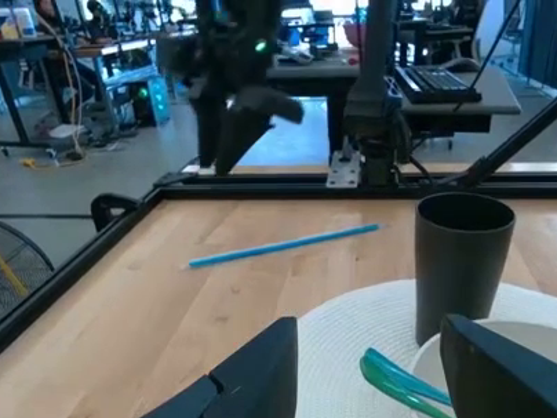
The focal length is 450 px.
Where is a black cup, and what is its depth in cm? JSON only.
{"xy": [463, 220], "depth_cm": 38.1}
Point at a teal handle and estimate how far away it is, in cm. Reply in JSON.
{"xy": [374, 377], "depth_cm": 24.8}
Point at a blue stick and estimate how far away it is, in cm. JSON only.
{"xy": [326, 236], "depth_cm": 60.6}
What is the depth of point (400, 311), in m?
0.45
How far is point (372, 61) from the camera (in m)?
0.64
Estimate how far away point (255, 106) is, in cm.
39.2
